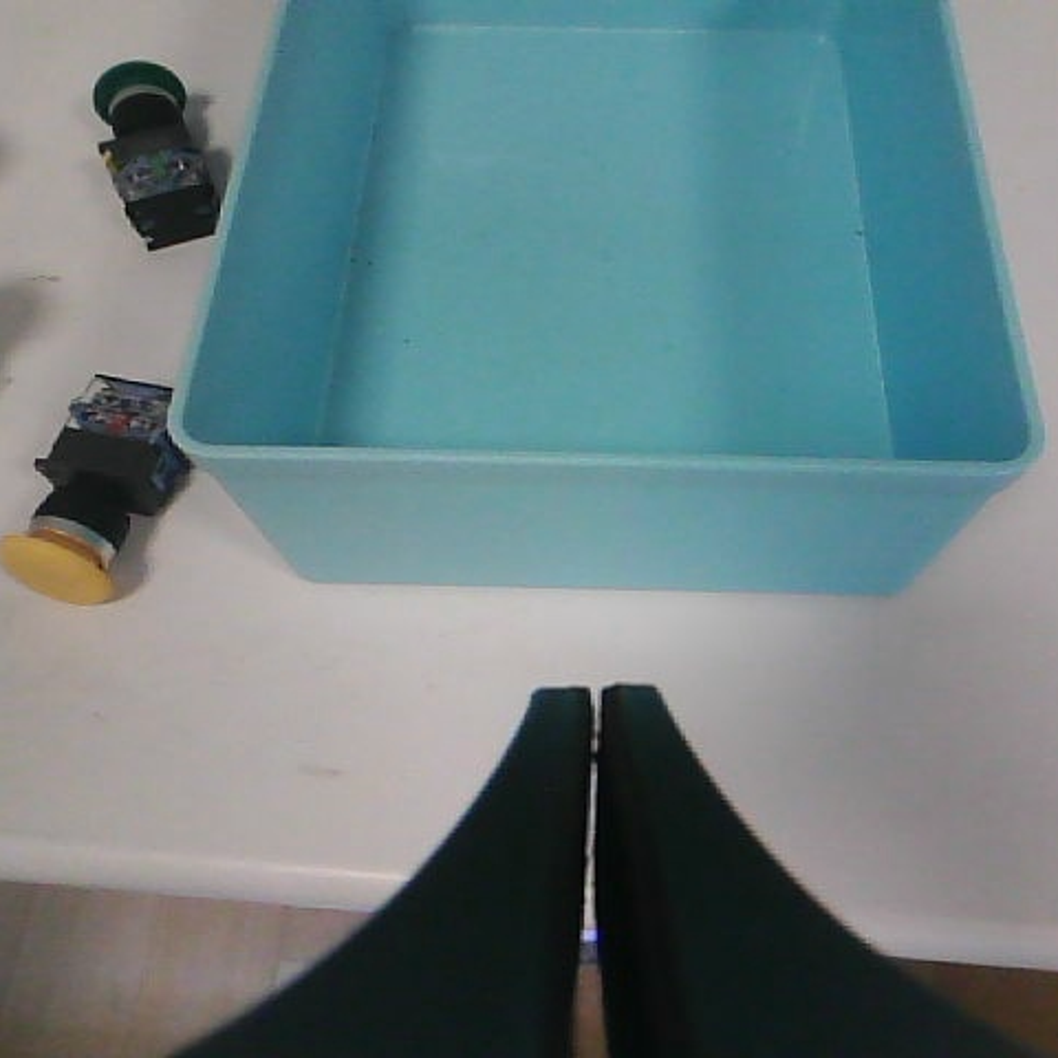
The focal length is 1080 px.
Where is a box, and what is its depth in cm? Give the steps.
Position in the image: (620, 461)
Edges: (208, 297), (1010, 297)
Apparent size = 1010 - 208 = 802 px
Physical size ≈ 23.2 cm
Distance = focal length * physical size / apparent size = 1080 * 23.2 / 802 = 31.2 cm
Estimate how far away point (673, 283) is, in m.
0.445
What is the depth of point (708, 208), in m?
0.465
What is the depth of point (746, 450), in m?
0.407
